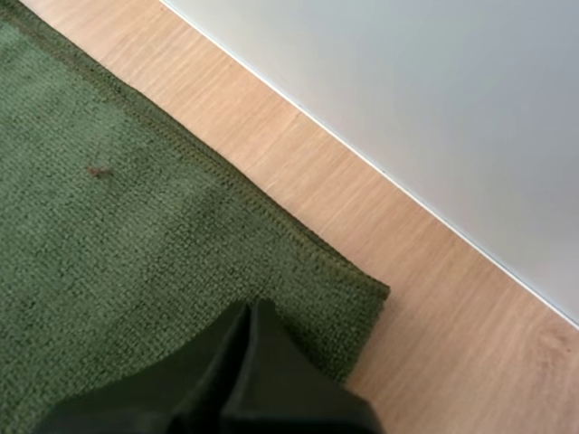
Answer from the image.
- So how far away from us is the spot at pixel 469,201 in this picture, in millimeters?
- Maybe 117mm.
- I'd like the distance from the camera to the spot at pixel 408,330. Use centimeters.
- Roughly 12.3cm.
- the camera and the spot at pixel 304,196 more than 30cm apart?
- No.
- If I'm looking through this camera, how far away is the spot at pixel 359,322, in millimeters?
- It's about 118mm away.
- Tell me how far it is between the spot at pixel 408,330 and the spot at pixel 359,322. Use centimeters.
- Straight line: 2.0cm.
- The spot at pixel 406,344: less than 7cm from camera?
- No.
